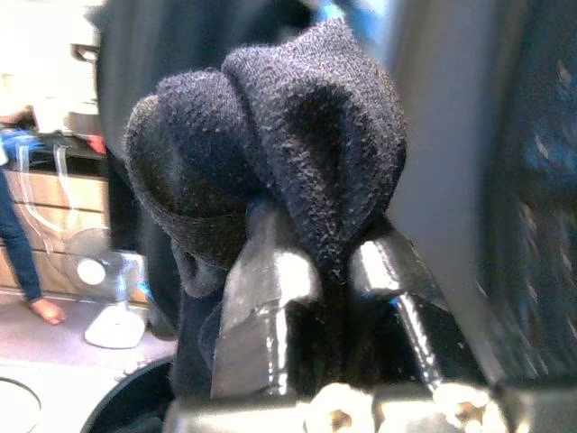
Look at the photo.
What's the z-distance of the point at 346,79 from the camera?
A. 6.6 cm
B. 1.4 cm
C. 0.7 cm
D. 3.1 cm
A
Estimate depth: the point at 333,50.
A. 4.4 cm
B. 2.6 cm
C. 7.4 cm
C
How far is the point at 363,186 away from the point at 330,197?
0.6 cm
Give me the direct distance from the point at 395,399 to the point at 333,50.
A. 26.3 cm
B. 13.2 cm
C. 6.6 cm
C
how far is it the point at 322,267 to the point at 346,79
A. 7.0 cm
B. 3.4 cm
B
